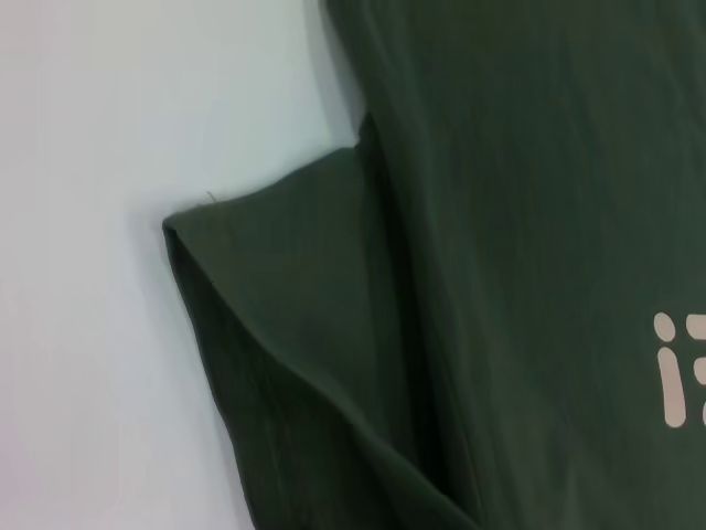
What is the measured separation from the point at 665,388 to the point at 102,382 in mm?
234

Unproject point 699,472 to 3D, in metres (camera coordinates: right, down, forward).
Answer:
(0.153, 0.088, 0.292)

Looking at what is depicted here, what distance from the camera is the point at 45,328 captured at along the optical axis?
20.0 centimetres

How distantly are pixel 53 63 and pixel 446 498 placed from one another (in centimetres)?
19.5

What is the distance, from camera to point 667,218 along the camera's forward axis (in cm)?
33.0

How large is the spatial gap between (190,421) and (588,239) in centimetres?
19.3

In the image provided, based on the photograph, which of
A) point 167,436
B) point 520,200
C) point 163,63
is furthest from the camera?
point 520,200

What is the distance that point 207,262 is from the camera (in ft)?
0.738

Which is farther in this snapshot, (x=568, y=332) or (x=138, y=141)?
(x=568, y=332)

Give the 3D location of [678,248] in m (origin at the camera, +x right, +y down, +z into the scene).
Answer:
(0.161, -0.010, 0.327)

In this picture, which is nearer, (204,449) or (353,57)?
(204,449)

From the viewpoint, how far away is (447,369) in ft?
0.773

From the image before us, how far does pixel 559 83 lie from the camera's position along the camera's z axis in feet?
1.067

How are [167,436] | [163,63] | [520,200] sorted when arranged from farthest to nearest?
[520,200], [163,63], [167,436]

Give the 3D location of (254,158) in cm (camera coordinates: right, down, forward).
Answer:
(-3.3, -4.0, 24.6)

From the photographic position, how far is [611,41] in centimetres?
35.1

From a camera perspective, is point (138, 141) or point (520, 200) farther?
point (520, 200)

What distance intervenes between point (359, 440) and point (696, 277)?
7.84 inches

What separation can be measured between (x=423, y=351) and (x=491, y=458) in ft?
0.142

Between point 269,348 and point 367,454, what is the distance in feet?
0.161

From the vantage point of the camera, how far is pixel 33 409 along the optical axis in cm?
19.3

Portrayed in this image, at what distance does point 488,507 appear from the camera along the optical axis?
0.225 m

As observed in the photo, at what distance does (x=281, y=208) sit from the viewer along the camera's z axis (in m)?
0.243
